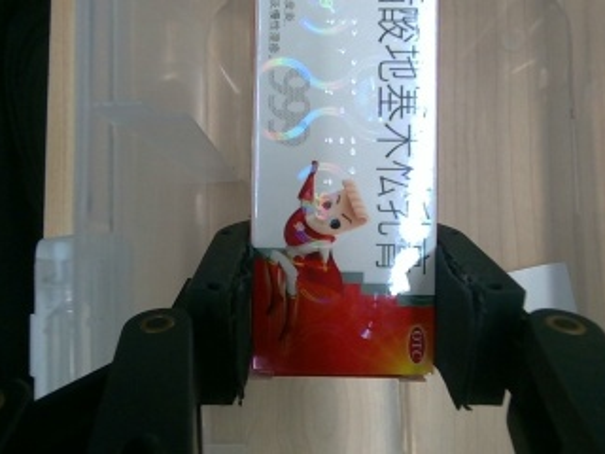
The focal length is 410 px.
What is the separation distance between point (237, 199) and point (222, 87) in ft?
0.176

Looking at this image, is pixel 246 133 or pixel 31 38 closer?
pixel 246 133

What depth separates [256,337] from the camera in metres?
0.090

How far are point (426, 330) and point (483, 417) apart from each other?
5.20 inches

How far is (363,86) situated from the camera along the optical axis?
8.9 centimetres

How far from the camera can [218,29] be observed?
195 mm

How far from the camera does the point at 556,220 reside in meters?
0.193

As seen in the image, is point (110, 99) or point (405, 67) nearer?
point (405, 67)

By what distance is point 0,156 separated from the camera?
223 millimetres

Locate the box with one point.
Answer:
(146, 142)

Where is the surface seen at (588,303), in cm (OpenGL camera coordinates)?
(13.4, -3.6, -19.1)

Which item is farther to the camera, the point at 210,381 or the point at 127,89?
the point at 127,89

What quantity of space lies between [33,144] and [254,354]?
0.210 metres

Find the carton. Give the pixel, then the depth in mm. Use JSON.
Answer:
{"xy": [345, 190], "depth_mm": 89}

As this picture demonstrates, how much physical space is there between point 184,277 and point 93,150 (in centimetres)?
7.4

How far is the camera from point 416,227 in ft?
0.290

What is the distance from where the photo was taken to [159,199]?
19.2 centimetres

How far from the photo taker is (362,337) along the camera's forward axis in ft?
0.290

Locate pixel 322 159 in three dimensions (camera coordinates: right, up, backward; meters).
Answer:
(0.004, 0.015, -0.089)
